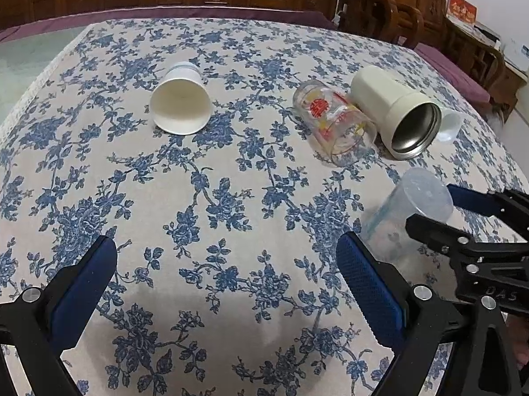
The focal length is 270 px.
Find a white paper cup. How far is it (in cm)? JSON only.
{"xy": [179, 106], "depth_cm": 29.8}
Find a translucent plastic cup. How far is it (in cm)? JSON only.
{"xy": [419, 193], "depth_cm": 17.5}
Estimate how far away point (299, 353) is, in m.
0.160
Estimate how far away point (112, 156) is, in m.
0.286
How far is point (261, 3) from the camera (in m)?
1.180
